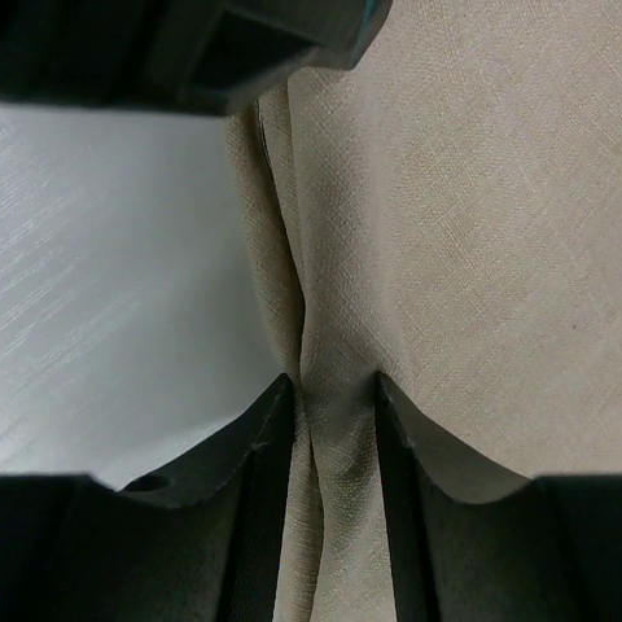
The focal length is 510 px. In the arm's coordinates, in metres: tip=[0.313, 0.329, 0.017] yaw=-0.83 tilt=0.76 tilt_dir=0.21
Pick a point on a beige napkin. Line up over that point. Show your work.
Beige napkin: pixel (499, 217)
Where the gripper would land: (330, 383)
Offset right in the image ≈ 0.064 m
Offset up in the image ≈ 0.047 m
Image right, in the arm's axes = (cos(yaw), sin(yaw)) = (cos(-0.83), sin(-0.83)) = (0.675, -0.738)
Image up, in the arm's axes = (-sin(yaw), cos(yaw)) = (0.738, 0.675)
Move = offset right × image right + offset up × image up = 0.064 × (0.675, -0.738) + 0.047 × (0.738, 0.675) = (0.078, -0.016) m
Target = tip + move = (0.313, 0.329) + (0.078, -0.016) = (0.391, 0.313) m
Distance to move = √(0.078² + (-0.016)²) = 0.080 m
Already lined up (within 0.02 m)? 0.080 ≥ 0.02, so no
